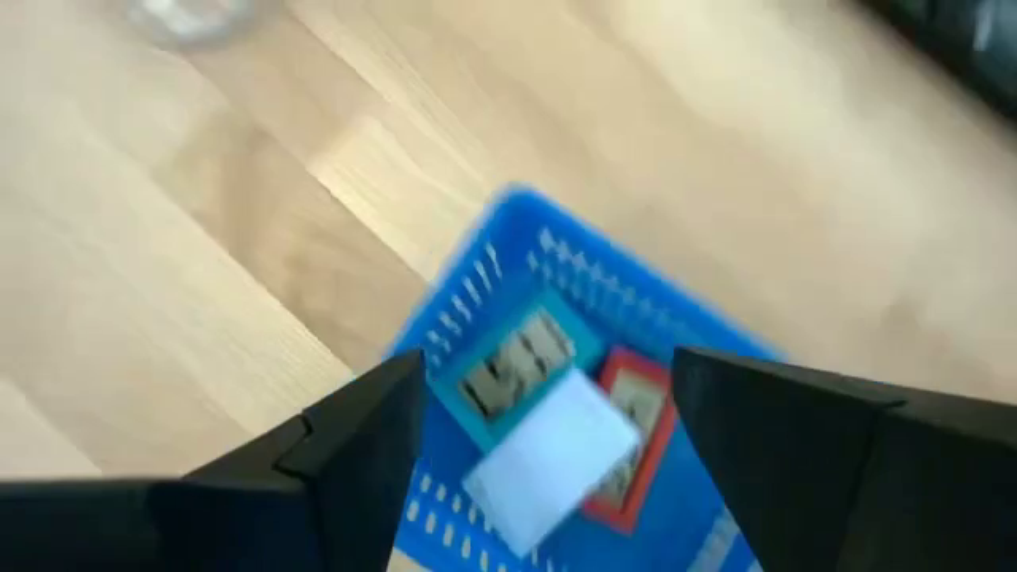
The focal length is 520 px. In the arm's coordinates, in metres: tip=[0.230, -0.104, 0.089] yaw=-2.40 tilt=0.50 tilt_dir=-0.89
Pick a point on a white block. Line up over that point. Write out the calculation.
White block: pixel (549, 453)
Spot straight below the gripper: (525, 365)
Error right in the image ~ 0.008 m
Error up in the image ~ -0.032 m
Image right, in the arm's axes = (cos(yaw), sin(yaw)) = (cos(-2.40), sin(-2.40)) = (-0.737, -0.675)
Image up, in the arm's axes = (-sin(yaw), cos(yaw)) = (0.675, -0.737)
Move = error right * image right + error up * image up = 0.008 * (-0.737, -0.675) + (-0.032) * (0.675, -0.737) = (-0.027, 0.018) m
Target = tip + move = (0.230, -0.104) + (-0.027, 0.018) = (0.203, -0.086) m
Length of the move = sqrt((-0.027)**2 + 0.018**2) = 0.032 m
Already lined up (within 0.02 m)? 0.032 >= 0.02, so no
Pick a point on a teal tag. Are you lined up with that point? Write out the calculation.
Teal tag: pixel (512, 374)
Spot straight below the gripper: (525, 365)
Error right in the image ~ -0.005 m
Error up in the image ~ -0.004 m
Image right, in the arm's axes = (cos(yaw), sin(yaw)) = (cos(-2.40), sin(-2.40)) = (-0.737, -0.675)
Image up, in the arm's axes = (-sin(yaw), cos(yaw)) = (0.675, -0.737)
Move = error right * image right + error up * image up = -0.005 * (-0.737, -0.675) + (-0.004) * (0.675, -0.737) = (0.001, 0.006) m
Target = tip + move = (0.230, -0.104) + (0.001, 0.006) = (0.231, -0.098) m
Length of the move = sqrt(0.001**2 + 0.006**2) = 0.006 m
Lined up (within 0.02 m)? 0.006 < 0.02, so yes
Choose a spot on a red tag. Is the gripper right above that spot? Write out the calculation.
Red tag: pixel (645, 474)
Spot straight below the gripper: (525, 365)
Error right in the image ~ 0.047 m
Error up in the image ~ -0.043 m
Image right, in the arm's axes = (cos(yaw), sin(yaw)) = (cos(-2.40), sin(-2.40)) = (-0.737, -0.675)
Image up, in the arm's axes = (-sin(yaw), cos(yaw)) = (0.675, -0.737)
Move = error right * image right + error up * image up = 0.047 * (-0.737, -0.675) + (-0.043) * (0.675, -0.737) = (-0.064, 0.000) m
Target = tip + move = (0.230, -0.104) + (-0.064, 0.000) = (0.166, -0.104) m
Length of the move = sqrt((-0.064)**2 + 0.000**2) = 0.064 m
Lined up (within 0.02 m)? 0.064 >= 0.02, so no
